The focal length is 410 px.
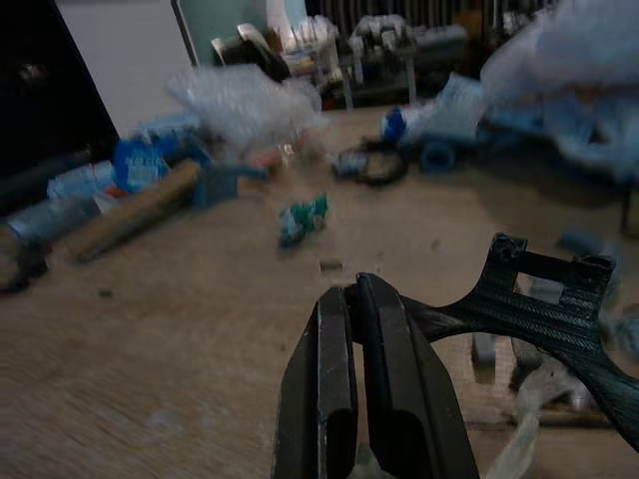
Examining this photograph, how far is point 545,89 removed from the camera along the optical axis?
32.3 cm

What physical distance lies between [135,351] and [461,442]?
24.5 cm

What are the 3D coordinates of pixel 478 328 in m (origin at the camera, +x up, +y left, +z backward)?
(-0.025, -0.043, -0.110)

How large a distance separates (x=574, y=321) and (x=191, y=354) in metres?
0.213

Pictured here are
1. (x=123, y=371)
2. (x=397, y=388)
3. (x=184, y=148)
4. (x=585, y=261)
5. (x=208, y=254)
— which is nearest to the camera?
(x=397, y=388)

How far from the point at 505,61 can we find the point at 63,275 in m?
0.438

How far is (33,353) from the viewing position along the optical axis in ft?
0.915

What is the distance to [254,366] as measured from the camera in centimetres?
23.0

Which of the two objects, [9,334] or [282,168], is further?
[282,168]

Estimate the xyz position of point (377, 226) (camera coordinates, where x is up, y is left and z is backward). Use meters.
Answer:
(0.009, -0.048, -0.342)

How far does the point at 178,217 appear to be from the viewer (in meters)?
0.446

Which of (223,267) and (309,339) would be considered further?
(223,267)

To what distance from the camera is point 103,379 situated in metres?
0.243

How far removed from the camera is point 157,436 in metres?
0.200

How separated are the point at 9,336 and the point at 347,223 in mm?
278

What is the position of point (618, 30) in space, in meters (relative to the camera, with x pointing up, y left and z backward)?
(0.134, -0.193, -0.260)

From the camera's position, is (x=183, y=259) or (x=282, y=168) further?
(x=282, y=168)

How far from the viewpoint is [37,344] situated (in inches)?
11.34

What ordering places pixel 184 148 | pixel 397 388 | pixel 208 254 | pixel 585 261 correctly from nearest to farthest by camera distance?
pixel 397 388
pixel 585 261
pixel 208 254
pixel 184 148

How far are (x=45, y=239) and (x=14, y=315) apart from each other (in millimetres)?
156

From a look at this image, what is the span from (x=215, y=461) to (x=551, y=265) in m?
0.162

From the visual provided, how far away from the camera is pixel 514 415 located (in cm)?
17.3

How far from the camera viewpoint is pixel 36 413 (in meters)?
0.228
